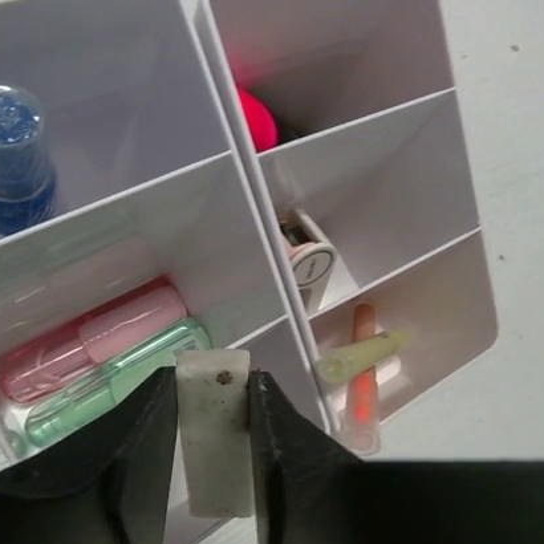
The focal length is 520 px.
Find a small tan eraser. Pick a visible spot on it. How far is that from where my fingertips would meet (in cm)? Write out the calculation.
Where the fingertips would meet: at (212, 382), depth ≈ 14.9 cm
Small tan eraser: at (212, 374), depth ≈ 13.8 cm
Forward = object depth − fingertip depth = 13.8 − 14.9 = -1.1 cm
Right of the fingertips ≈ 0.0 cm
Down from the fingertips ≈ -0.3 cm
Total distance = √(forward² + right² + down²) = √((-1.1)² + 0.0² + (-0.3)²) = 1.1 cm
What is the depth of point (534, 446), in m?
0.300
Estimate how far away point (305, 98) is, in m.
0.241
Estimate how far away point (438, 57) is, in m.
0.194
